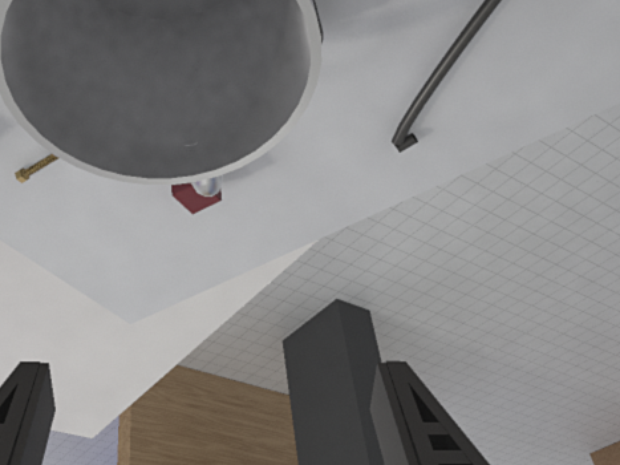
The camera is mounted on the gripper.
Of the bolt located at (35, 168) and the mug located at (155, 37), the camera is closer to the mug.
The camera is separated from the spot at pixel (590, 368) by 264 cm.
In the comparison between the spot at pixel (207, 370) and the spot at pixel (133, 243), the closer to the camera is the spot at pixel (133, 243).
Straight-line distance, the mug located at (155, 37) to the bolt located at (35, 168): 10 cm.
Between the spot at pixel (205, 282) and the spot at pixel (93, 199), the more distant from the lens is the spot at pixel (205, 282).
